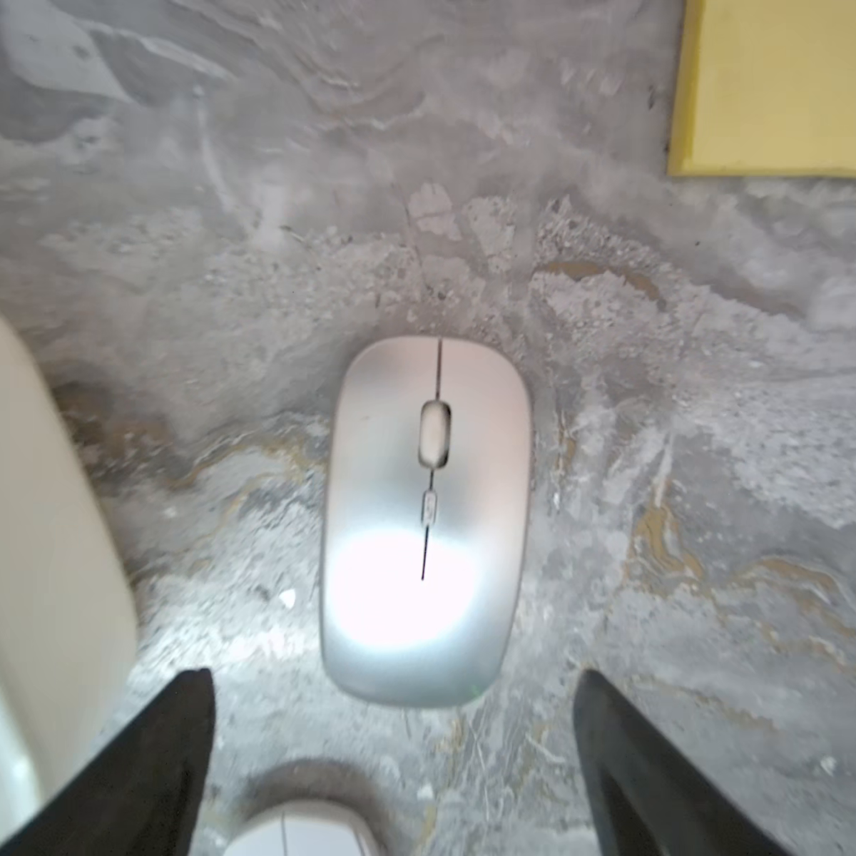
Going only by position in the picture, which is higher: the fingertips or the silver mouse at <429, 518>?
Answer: The silver mouse at <429, 518>
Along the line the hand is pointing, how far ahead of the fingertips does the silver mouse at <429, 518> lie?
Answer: ~4.8 centimetres
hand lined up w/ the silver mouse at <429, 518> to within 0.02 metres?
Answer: Yes
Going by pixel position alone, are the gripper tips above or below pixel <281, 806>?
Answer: Above
